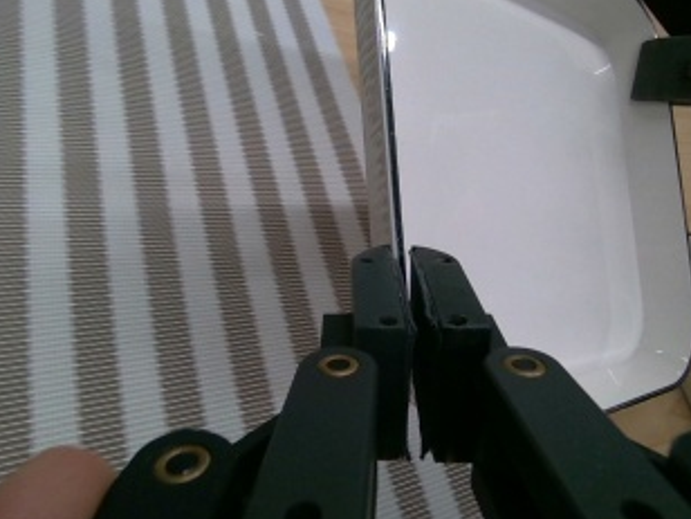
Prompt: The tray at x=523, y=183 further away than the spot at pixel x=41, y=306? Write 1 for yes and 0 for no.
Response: 1

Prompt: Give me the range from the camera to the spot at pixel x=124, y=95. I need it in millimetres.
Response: Approximately 201 mm.

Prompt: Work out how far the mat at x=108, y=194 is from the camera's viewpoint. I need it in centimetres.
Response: That's 17.7 cm.

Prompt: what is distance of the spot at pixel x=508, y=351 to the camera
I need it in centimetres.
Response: Somewhere near 7.5 cm.

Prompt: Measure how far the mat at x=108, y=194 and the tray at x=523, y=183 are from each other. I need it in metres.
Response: I get 0.153 m.

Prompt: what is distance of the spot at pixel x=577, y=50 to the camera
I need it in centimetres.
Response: Its depth is about 20.3 cm.

